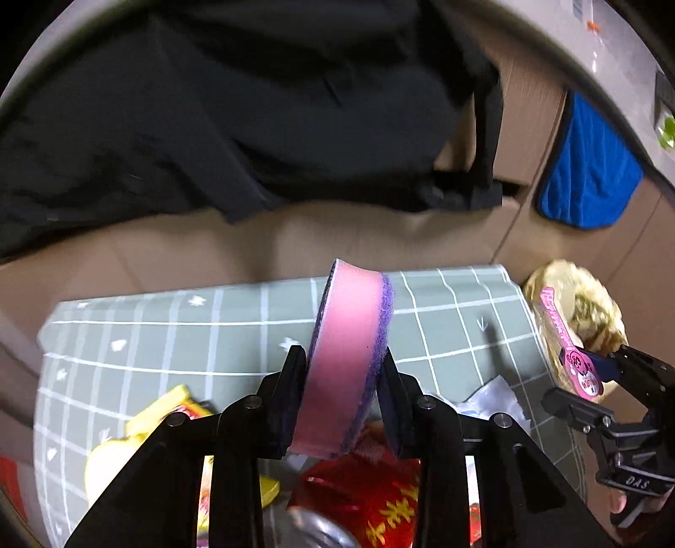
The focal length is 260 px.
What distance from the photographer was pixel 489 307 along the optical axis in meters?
0.250

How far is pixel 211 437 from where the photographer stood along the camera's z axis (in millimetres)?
62

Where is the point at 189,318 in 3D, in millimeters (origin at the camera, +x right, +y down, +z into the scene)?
(-143, 33, 219)

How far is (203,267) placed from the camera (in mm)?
235

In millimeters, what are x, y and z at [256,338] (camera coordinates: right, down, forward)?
(-72, 47, 215)

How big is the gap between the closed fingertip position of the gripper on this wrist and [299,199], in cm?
11.8

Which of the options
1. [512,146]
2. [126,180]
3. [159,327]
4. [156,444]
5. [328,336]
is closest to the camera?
[156,444]

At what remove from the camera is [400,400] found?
0.081 metres

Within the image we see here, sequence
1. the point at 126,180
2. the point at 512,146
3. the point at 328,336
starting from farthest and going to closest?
the point at 512,146
the point at 126,180
the point at 328,336

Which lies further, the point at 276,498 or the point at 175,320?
the point at 175,320

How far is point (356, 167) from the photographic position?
0.152 m

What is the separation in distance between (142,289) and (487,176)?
14.20 inches

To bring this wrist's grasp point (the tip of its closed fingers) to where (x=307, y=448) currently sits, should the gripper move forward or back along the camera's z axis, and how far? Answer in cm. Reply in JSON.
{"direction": "back", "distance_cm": 3.5}

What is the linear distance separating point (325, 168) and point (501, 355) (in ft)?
0.769

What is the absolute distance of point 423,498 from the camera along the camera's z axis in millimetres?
43

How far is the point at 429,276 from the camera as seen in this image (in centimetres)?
27.3

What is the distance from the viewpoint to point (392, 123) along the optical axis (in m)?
0.139

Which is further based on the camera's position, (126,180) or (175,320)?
(175,320)

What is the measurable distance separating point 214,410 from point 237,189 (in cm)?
16.5

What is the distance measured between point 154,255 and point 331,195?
18.4 centimetres

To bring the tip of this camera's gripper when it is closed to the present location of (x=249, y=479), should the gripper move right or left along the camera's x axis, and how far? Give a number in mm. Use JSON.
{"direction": "left", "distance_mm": 21}

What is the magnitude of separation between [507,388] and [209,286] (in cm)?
31.8

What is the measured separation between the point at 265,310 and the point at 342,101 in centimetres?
18.6

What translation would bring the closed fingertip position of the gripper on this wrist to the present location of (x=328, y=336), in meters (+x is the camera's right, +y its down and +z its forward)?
(-0.004, -0.013, -0.026)

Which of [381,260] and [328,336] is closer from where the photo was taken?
[328,336]

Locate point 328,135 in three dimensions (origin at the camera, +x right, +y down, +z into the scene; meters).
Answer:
(-0.006, -0.096, 0.146)

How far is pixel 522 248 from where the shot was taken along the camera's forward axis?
0.287 meters
